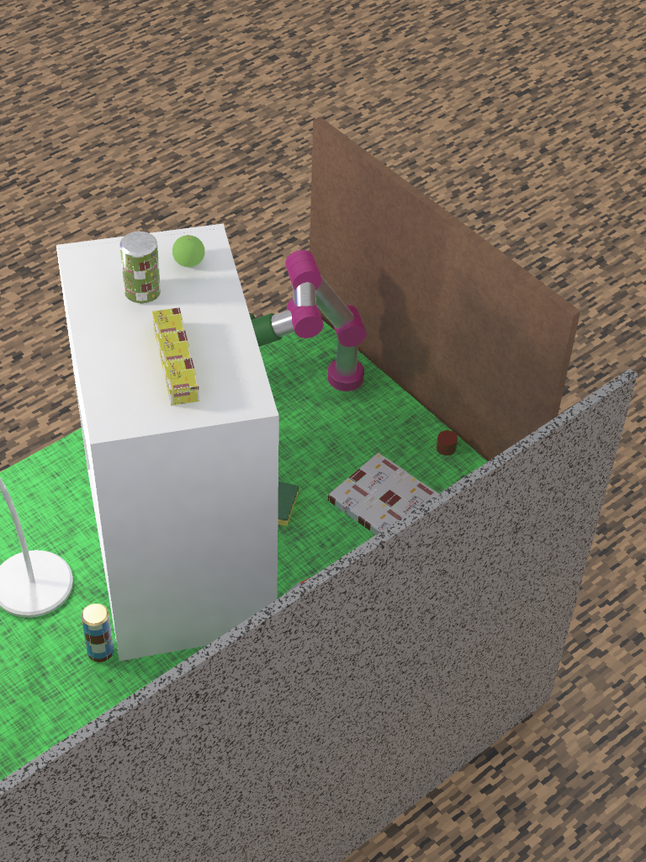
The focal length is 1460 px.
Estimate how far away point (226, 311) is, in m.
2.65
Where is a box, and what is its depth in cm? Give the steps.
Location: (175, 356)
Edge pixels: (160, 359), (190, 353)
Size in the image = √((190 - 160)² + (359 - 353)²) = 31 px
Actual size ≈ 5.2 cm
Distance from the camera = focal length × actual size / size in the image = 1460 × 5.2 / 31 = 244.9 cm
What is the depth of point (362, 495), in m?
3.19
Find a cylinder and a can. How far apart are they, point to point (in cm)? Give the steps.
Cylinder: pixel (447, 443), depth ≈ 328.2 cm
Can: pixel (140, 267), depth ≈ 259.1 cm
Gap in the image plane ≈ 67.9 cm
Depth gap = 328.2 - 259.1 = 69.1 cm
Total distance = √(gap in the image plane² + depth gap²) = √(67.9² + 69.1²) = 96.9 cm
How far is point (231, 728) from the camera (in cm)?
252.2
